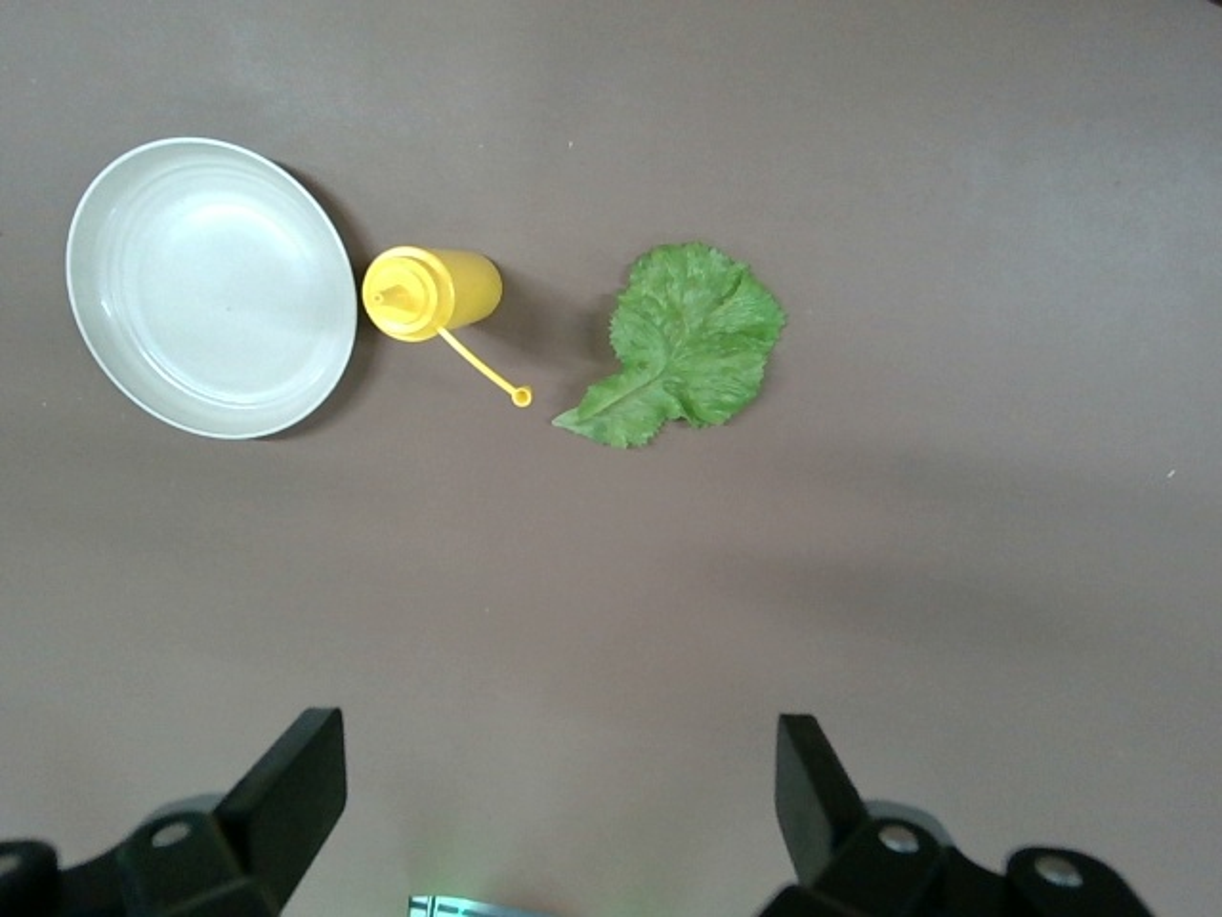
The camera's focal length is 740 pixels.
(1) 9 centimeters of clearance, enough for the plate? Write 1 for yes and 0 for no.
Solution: 0
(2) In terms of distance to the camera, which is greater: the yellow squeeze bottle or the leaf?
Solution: the leaf
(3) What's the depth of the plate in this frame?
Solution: 50.8 centimeters
